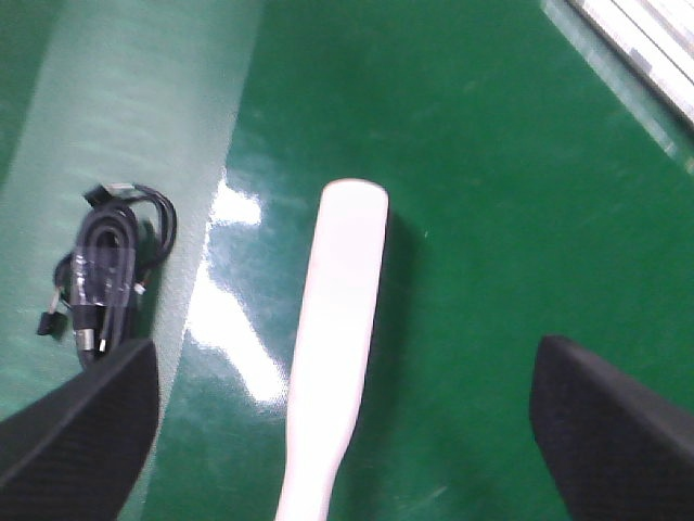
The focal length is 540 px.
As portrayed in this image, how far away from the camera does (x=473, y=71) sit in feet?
1.224

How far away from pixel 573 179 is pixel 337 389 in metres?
0.204

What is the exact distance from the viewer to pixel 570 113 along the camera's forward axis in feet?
1.177

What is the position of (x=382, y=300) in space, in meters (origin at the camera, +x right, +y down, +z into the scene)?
(0.022, 0.035, 0.334)

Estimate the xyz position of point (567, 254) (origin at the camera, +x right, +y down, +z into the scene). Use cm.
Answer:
(13.6, 0.6, 33.3)

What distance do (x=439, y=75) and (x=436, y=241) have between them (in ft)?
0.394

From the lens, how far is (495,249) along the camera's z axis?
0.337 m

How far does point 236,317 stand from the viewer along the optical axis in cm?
33.6

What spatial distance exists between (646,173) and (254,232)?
0.833 feet

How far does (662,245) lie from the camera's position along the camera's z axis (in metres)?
0.332

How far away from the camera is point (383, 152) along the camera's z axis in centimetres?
36.1

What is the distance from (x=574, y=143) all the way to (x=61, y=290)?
343 mm

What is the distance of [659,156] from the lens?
1.138 ft

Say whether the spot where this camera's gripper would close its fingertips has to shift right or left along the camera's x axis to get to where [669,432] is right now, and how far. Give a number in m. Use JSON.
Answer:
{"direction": "right", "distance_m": 0.048}

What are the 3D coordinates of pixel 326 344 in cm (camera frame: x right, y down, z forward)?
(-1.0, 5.1, 27.4)

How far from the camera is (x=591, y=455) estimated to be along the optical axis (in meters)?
0.091

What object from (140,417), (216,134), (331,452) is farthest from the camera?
(216,134)

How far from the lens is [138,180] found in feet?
1.207

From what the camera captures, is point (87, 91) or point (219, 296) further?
point (87, 91)

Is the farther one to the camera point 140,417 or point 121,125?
point 121,125

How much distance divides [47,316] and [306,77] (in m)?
0.231

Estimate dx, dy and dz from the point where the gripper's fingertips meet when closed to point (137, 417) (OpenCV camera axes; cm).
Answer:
(-3.8, 0.2, -2.2)

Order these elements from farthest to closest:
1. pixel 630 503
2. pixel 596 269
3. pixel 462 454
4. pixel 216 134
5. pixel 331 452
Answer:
pixel 216 134 > pixel 596 269 > pixel 462 454 > pixel 331 452 > pixel 630 503

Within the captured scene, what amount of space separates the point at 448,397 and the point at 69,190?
283mm

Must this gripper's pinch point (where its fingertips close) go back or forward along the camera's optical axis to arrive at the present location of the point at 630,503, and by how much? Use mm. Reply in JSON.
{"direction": "back", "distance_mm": 41}

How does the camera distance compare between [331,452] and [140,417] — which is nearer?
[140,417]

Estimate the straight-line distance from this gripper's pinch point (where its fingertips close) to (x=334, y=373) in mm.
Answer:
152
